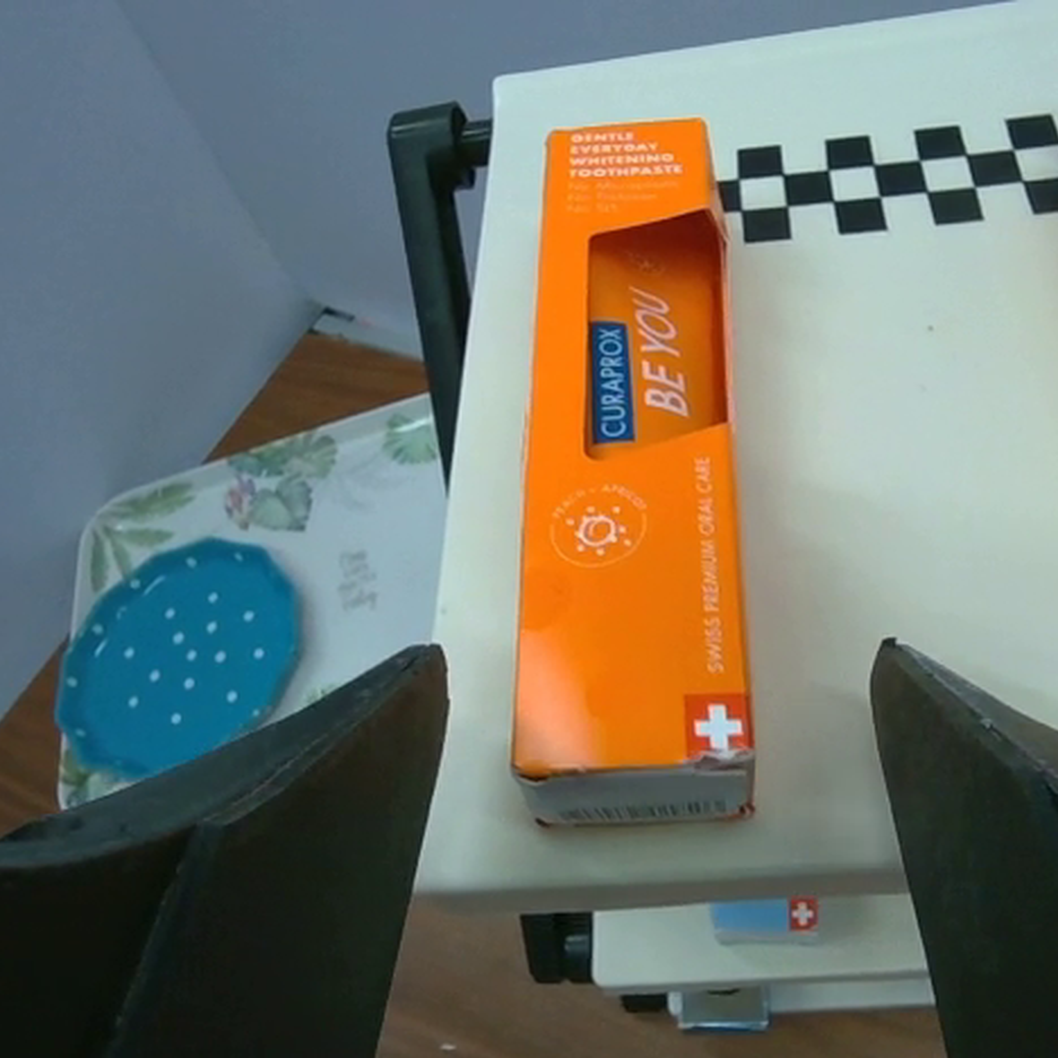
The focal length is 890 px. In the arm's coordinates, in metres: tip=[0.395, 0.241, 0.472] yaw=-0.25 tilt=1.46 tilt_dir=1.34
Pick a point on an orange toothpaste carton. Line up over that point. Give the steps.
Orange toothpaste carton: pixel (634, 699)
Spot straight below the gripper: (656, 663)
Error right in the image ≈ -0.001 m
Error up in the image ≈ -0.012 m
Image right, in the arm's axes = (cos(yaw), sin(yaw)) = (cos(-0.25), sin(-0.25)) = (0.969, -0.247)
Image up, in the arm's axes = (-sin(yaw), cos(yaw)) = (0.247, 0.969)
Move = error right * image right + error up * image up = -0.001 * (0.969, -0.247) + (-0.012) * (0.247, 0.969) = (-0.004, -0.011) m
New position = tip + move = (0.395, 0.241) + (-0.004, -0.011) = (0.391, 0.230) m
Distance to move = sqrt((-0.004)^2 + (-0.011)^2) = 0.012 m
Lined up already (within 0.02 m)? 0.012 < 0.02, so yes
